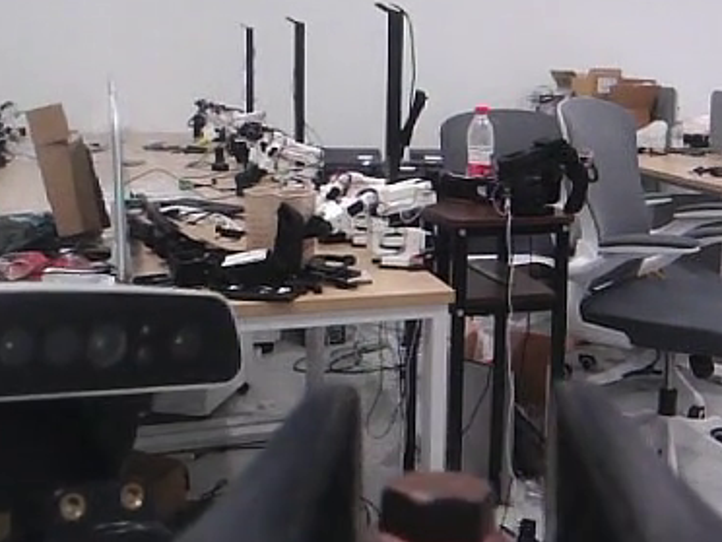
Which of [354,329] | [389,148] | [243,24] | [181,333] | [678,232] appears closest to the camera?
[181,333]

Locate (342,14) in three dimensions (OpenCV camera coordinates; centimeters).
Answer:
(-8.0, -106.7, 392.4)

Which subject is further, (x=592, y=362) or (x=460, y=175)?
(x=592, y=362)

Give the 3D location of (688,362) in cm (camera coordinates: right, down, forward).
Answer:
(90.8, 25.5, 260.9)

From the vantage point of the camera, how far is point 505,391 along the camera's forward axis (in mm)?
2340

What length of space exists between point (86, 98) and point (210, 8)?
599mm

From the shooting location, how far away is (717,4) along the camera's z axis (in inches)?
166.39

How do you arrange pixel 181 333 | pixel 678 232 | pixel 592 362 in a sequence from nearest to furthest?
1. pixel 181 333
2. pixel 678 232
3. pixel 592 362

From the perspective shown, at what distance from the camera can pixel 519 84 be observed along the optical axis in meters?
4.14

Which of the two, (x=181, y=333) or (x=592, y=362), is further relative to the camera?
(x=592, y=362)

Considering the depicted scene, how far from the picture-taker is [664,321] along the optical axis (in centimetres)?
233.5

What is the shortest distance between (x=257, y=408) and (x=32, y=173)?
1038mm

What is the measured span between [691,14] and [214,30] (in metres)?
2.15

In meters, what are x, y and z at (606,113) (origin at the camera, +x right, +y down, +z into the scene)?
(0.674, -0.431, 2.548)

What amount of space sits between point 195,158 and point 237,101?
0.54m

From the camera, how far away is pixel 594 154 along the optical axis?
7.919 feet

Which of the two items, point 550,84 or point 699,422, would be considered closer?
point 699,422

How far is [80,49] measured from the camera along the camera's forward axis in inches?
149.36

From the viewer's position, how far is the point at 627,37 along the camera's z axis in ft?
13.72

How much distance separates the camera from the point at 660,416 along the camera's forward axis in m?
2.60

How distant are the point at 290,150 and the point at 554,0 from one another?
6.144 feet

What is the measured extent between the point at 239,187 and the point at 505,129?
35.18 inches

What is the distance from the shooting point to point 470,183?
2098mm
